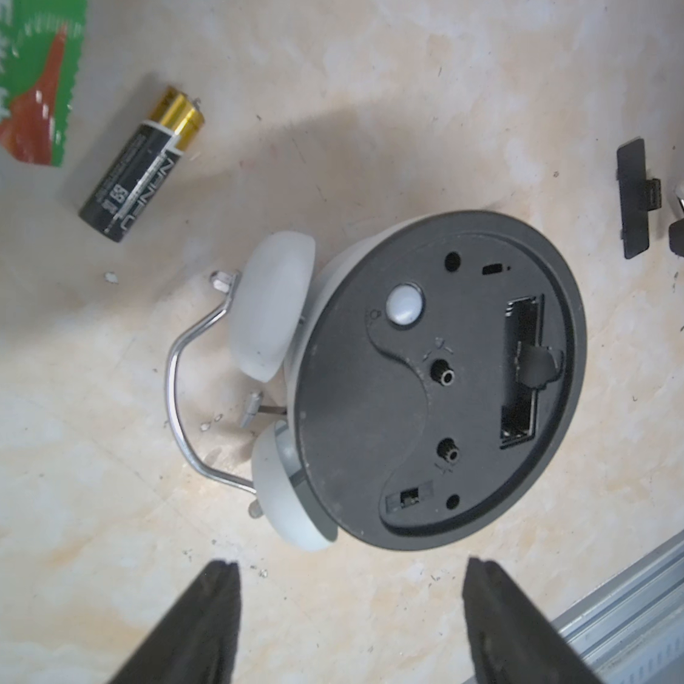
After flipping this image so left swaps with right, is the battery at (158,144) on the right or left?
=> right
If the camera wanted to lean toward the battery at (158,144), which way would it lean, left or right?
=> left
